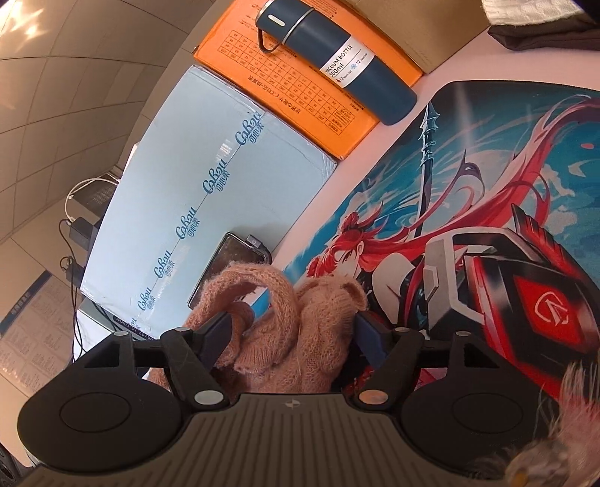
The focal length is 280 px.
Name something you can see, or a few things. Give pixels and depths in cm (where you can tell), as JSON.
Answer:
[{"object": "pale blue box", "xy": [210, 157], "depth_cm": 38.9}, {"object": "orange box", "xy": [300, 82], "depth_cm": 35.2}, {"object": "printed desk mat", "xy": [488, 169], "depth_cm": 14.6}, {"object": "phone", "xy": [233, 262]}, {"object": "dark blue vacuum bottle", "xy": [338, 60], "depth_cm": 27.4}]

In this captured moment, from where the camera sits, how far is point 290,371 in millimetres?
137

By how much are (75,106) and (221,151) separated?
2.863 m

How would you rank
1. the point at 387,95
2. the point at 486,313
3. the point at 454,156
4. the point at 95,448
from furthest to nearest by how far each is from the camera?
the point at 387,95
the point at 454,156
the point at 486,313
the point at 95,448

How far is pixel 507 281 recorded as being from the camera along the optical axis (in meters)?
0.102

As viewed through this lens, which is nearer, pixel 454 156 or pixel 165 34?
pixel 454 156

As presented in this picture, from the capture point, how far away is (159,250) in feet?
1.425

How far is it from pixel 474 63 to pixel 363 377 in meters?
0.340

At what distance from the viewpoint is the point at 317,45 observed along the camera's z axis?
0.268 m

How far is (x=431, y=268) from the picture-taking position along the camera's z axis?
153mm

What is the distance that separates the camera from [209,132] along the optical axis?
1.232ft

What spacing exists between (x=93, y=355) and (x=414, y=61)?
442 millimetres

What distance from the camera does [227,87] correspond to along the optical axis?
1.159 ft

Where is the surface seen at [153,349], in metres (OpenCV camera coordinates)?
(-0.048, 0.035, 0.086)

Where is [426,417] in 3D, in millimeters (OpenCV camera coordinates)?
(28, 35, 46)

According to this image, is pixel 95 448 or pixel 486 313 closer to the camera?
pixel 95 448

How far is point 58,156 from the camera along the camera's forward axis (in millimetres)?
2127

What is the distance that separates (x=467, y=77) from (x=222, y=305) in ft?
1.070
